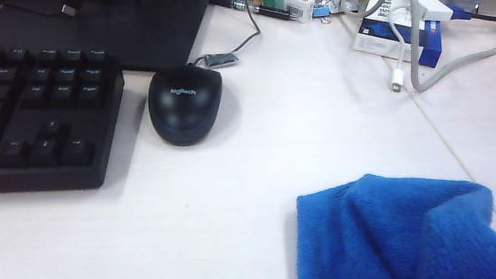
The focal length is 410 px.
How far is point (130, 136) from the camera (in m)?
0.330
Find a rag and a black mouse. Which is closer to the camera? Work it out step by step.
Rag: pixel (411, 259), depth ≈ 22.2 cm
Black mouse: pixel (186, 102), depth ≈ 32.2 cm
Comparison: 22.2 < 32.2
Answer: rag
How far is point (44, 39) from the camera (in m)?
0.435
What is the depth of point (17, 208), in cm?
26.4
